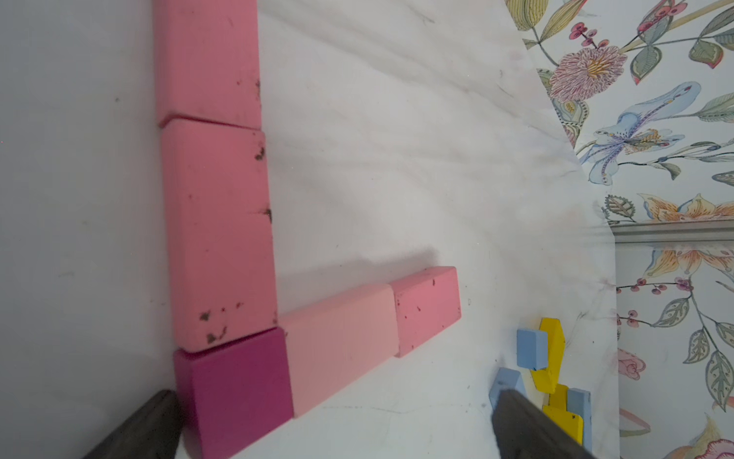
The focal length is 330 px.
The distance from the camera to the spot at [667, 319] is 70.9 cm.
The 3D distance between the spot at [48, 310] and the spot at [16, 61] comes to 5.7 cm.
Relative to the camera, the spot at [222, 111] sits at a depth of 9.4 cm.
